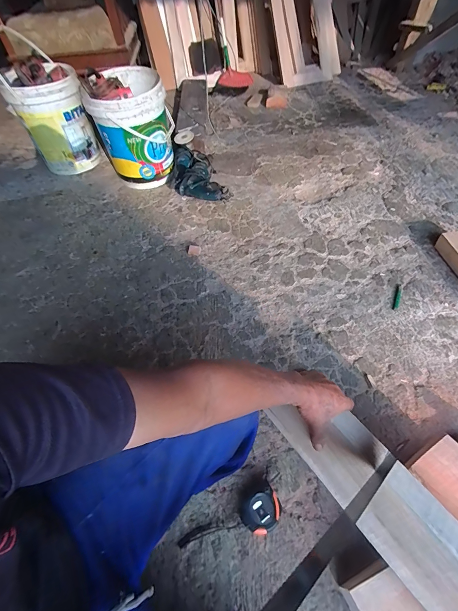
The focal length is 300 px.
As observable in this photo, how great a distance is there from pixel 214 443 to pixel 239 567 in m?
0.326

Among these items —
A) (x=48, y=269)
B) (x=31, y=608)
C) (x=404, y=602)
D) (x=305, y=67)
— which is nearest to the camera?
(x=31, y=608)

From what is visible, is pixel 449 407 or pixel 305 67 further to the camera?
pixel 305 67

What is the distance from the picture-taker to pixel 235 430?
480 millimetres

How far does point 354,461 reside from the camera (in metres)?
0.514

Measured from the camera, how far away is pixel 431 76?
1899 mm

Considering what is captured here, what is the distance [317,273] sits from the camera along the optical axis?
1035mm

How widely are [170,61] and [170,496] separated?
2.634 m

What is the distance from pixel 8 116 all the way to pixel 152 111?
3.964 feet

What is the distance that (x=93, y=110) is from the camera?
1.103 metres

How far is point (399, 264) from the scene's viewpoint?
1038mm

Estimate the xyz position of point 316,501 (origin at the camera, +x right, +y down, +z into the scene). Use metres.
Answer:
(0.187, 0.418, 0.642)

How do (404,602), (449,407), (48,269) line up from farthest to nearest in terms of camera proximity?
(48,269) > (449,407) > (404,602)

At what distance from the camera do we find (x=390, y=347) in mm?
851

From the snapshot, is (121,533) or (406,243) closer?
(121,533)

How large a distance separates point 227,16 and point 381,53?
1.076 metres

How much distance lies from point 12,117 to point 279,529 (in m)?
2.312

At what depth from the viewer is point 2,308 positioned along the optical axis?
3.316 ft

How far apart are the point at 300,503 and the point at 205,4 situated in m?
2.670

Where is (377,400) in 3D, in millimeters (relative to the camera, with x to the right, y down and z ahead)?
(377, 240, 763)

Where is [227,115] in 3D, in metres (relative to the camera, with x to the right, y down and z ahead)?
(-0.011, -1.130, 1.792)

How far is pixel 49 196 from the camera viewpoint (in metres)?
1.333
